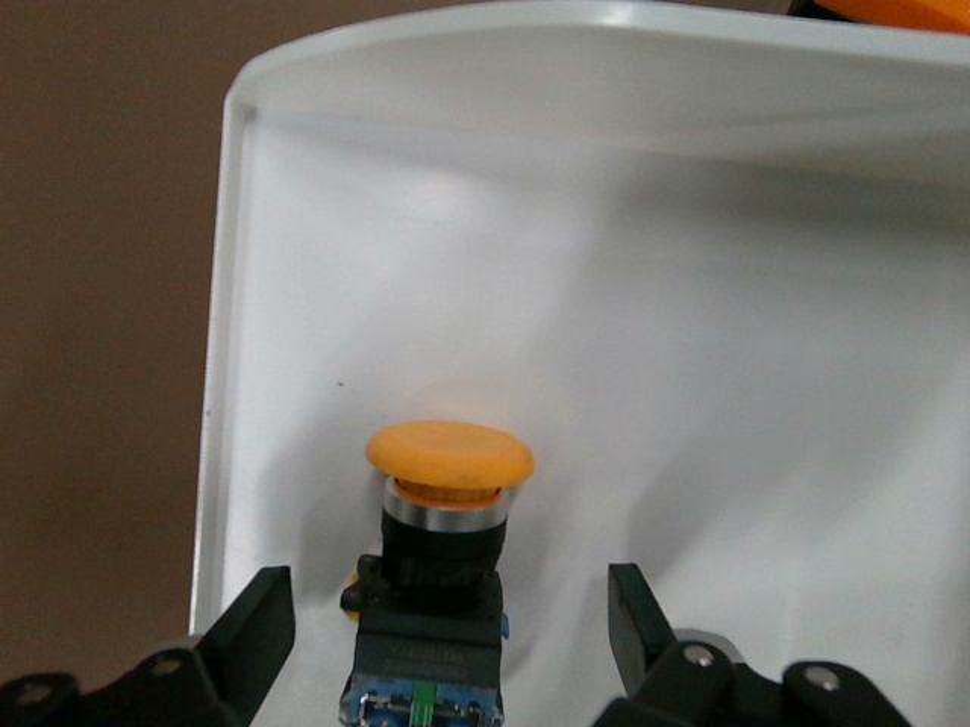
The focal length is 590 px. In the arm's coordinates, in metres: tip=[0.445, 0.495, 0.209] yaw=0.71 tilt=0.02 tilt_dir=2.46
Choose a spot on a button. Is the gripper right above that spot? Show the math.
Button: at (441, 544)
Where the gripper would land: (450, 579)
Error right in the image ≈ 0.000 m
Error up in the image ≈ 0.023 m
Image right, in the arm's axes = (cos(yaw), sin(yaw)) = (cos(0.71), sin(0.71)) = (0.758, 0.652)
Image up, in the arm's axes = (-sin(yaw), cos(yaw)) = (-0.652, 0.758)
Move = error right × image right + error up × image up = 0.000 × (0.758, 0.652) + 0.023 × (-0.652, 0.758) = (-0.015, 0.017) m
New position = tip + move = (0.445, 0.495) + (-0.015, 0.017) = (0.430, 0.512) m
Distance to move = √((-0.015)² + 0.017²) = 0.023 m
Lined up (within 0.02 m)? 0.023 ≥ 0.02, so no
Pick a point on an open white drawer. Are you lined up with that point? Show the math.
Open white drawer: at (637, 303)
Where the gripper would land: (450, 579)
Error right in the image ≈ 0.050 m
Error up in the image ≈ 0.075 m
Image right, in the arm's axes = (cos(yaw), sin(yaw)) = (cos(0.71), sin(0.71)) = (0.758, 0.652)
Image up, in the arm's axes = (-sin(yaw), cos(yaw)) = (-0.652, 0.758)
Move = error right × image right + error up × image up = 0.050 × (0.758, 0.652) + 0.075 × (-0.652, 0.758) = (-0.011, 0.089) m
New position = tip + move = (0.445, 0.495) + (-0.011, 0.089) = (0.434, 0.584) m
Distance to move = √((-0.011)² + 0.089²) = 0.090 m
Lined up (within 0.02 m)? 0.090 ≥ 0.02, so no
